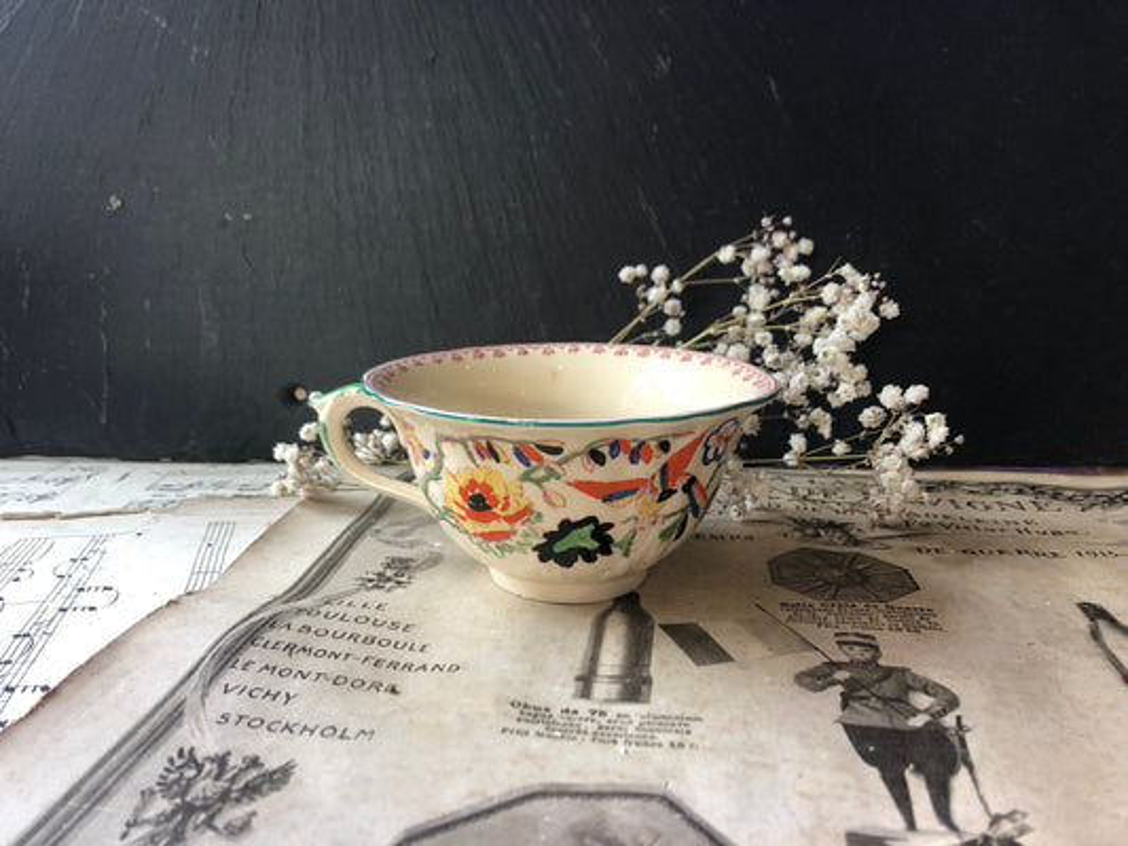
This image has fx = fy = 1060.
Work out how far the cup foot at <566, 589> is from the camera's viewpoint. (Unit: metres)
It's 0.252 m away.
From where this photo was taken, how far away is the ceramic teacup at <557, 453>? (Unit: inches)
8.9 in, roughly.
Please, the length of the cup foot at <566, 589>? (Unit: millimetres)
It's 35 mm long.
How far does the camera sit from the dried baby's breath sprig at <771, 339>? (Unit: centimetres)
I'd estimate 33.5 cm.
